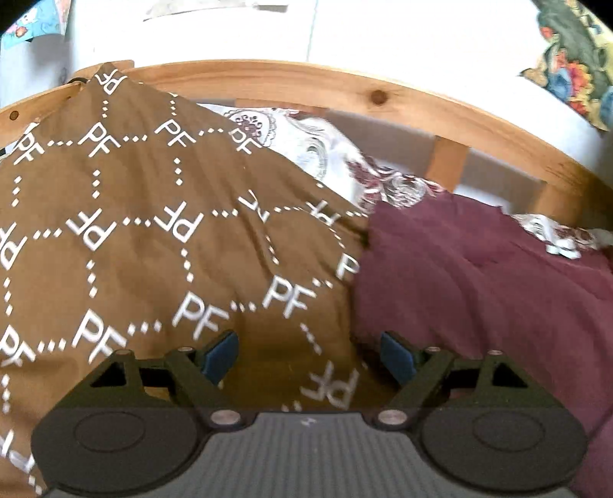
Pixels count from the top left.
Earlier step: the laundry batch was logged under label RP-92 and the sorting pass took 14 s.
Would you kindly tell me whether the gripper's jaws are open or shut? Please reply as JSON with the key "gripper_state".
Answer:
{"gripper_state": "open"}
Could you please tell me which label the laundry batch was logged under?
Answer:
The laundry batch was logged under label RP-92.
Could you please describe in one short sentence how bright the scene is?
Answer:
The scene is brightly lit, with a very bright white background.
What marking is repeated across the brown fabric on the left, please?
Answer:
White letters and dotted lines
distance camera the wooden bed rail at column 345, row 88
I need it in meters. Tell me briefly.
Answer:
Roughly 0.293 m from the viewpoint.
